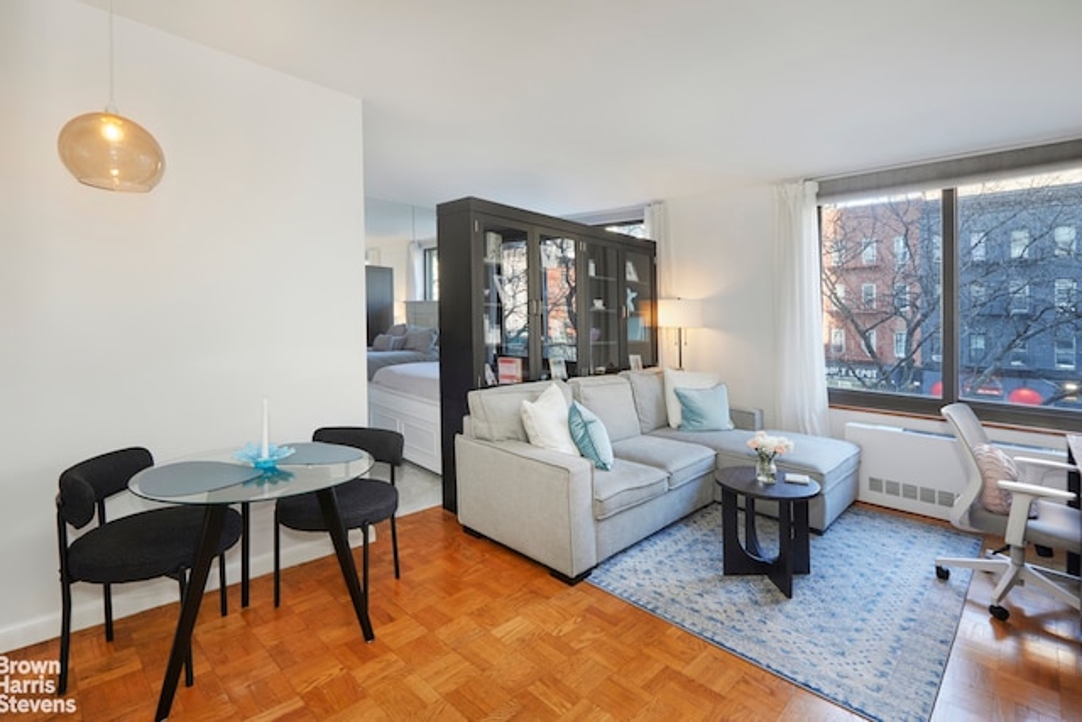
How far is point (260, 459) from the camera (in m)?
2.077
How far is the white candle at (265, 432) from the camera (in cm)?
204.5
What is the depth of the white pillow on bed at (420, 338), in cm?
563.7
